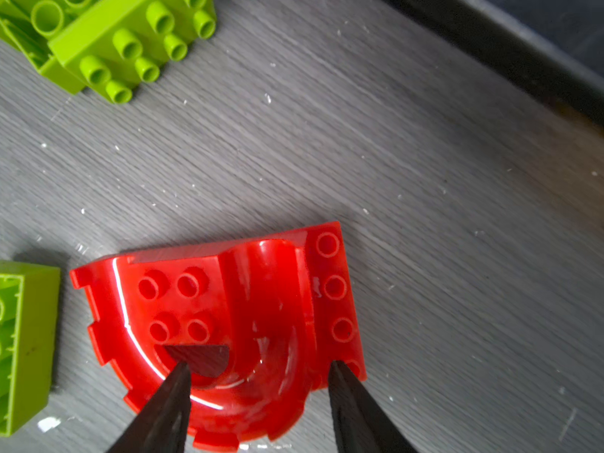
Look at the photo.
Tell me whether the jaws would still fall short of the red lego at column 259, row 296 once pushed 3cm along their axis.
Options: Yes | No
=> No
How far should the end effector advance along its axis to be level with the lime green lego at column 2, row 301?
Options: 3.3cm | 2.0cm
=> 2.0cm
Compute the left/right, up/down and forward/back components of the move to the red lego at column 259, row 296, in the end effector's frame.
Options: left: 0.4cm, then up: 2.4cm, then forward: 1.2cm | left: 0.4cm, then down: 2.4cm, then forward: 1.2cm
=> left: 0.4cm, then up: 2.4cm, then forward: 1.2cm
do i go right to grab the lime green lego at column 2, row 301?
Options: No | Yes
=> No
